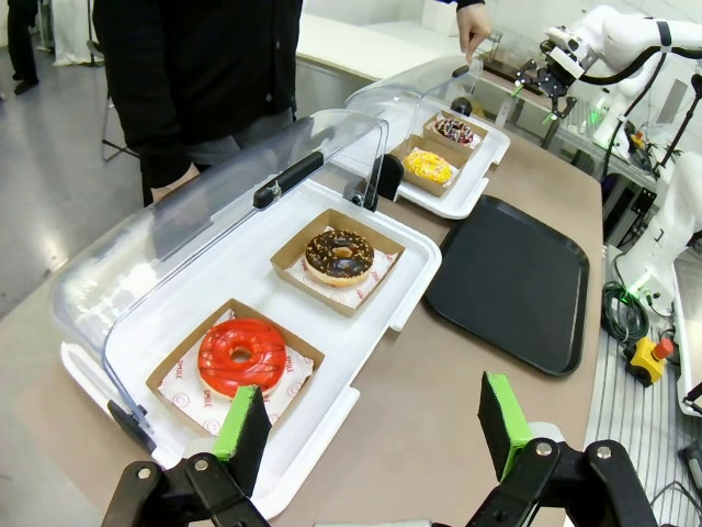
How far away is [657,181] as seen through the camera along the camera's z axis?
128.3 cm

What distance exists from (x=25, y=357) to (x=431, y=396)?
0.508m

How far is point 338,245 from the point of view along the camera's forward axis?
1.771 feet

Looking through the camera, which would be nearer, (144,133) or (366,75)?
(144,133)

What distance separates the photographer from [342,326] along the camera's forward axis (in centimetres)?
48.1

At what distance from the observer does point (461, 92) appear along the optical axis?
0.912 metres

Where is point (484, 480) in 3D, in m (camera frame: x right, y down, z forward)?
(0.138, 0.215, 0.384)

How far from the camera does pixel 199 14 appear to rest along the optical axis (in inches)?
17.40

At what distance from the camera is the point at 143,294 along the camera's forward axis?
25.7 centimetres

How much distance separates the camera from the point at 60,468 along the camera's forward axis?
0.298m

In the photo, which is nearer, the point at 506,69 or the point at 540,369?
the point at 540,369

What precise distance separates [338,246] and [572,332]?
1.257 feet

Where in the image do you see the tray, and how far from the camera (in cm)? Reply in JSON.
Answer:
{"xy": [511, 279], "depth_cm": 60.7}

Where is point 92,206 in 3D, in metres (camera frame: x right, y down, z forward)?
(-1.292, -0.375, 1.598)

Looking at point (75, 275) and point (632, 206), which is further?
point (632, 206)

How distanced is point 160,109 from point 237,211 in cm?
31.1

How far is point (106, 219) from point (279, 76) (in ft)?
4.549

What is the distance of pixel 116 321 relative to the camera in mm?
238
